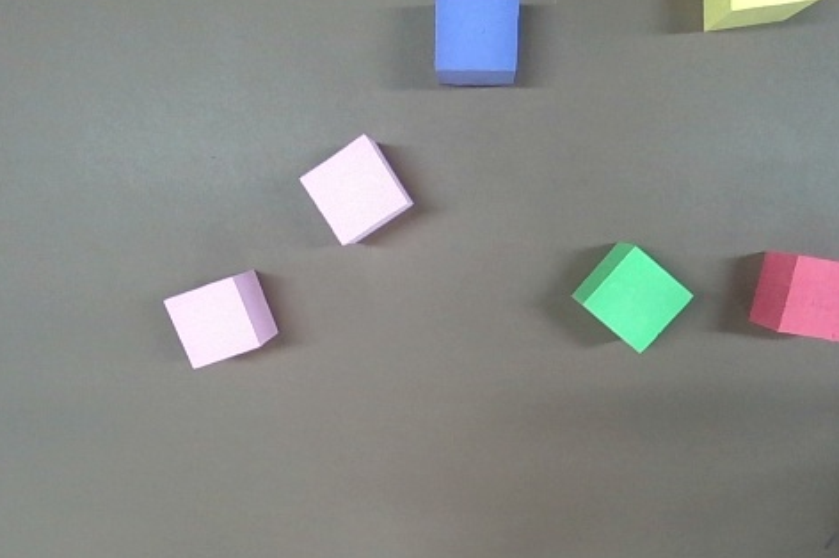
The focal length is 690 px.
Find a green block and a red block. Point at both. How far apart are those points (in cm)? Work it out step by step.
Green block: at (630, 294), depth ≈ 53.4 cm
Red block: at (811, 295), depth ≈ 52.8 cm
Offset in the image plane ≈ 13.9 cm
Depth offset = 53.4 - 52.8 = 0.6 cm
Total distance = √(offset in the image plane² + depth offset²) = √(13.9² + 0.6²) = 13.9 cm
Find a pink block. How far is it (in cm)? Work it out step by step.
Pixel: (223, 320)
Edges: (179, 335), (265, 304)
Size in pixels = √((265 - 179)² + (335 - 304)²) = 91 px
Actual size ≈ 7.3 cm
Depth = focal length × actual size / size in pixels = 690 × 7.3 / 91 = 55.4 cm
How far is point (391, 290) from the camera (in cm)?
60.1
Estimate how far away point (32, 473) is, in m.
0.656
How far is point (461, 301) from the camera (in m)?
0.600
